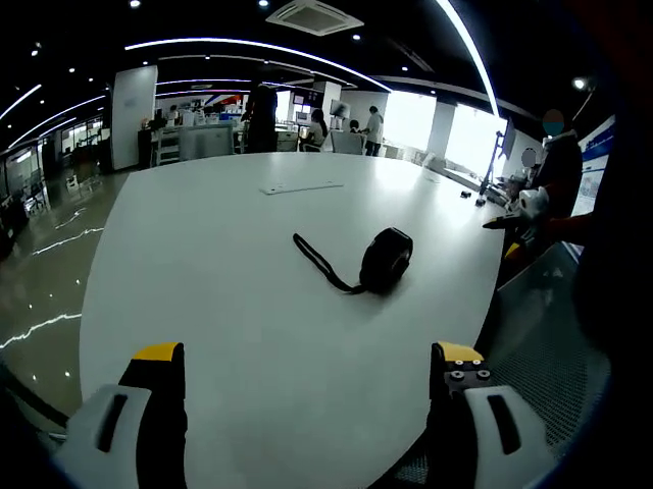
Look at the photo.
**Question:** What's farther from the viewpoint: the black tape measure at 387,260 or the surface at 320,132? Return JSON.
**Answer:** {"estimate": "surface at 320,132"}

